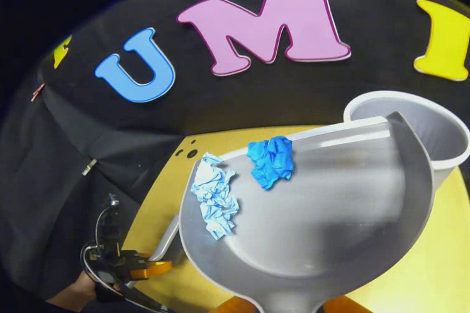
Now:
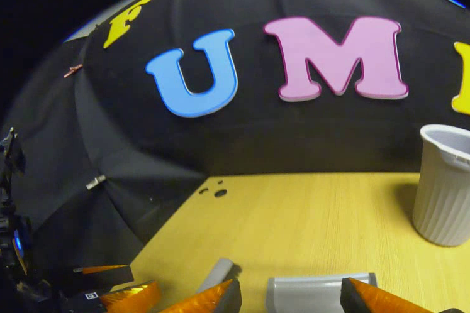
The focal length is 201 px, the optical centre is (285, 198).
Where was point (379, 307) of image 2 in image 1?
on the gripper
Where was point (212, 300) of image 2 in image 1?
moved
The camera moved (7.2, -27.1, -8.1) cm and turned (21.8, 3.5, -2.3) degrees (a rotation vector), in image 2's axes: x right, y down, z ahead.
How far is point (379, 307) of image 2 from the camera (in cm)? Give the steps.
Same point in image 1: it moves with the camera, so can't triangulate
Depth by eye ≈ 9.3 cm
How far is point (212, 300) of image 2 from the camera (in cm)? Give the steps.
Same point in image 1: it moved, so can't triangulate
Depth by eye ≈ 10.8 cm
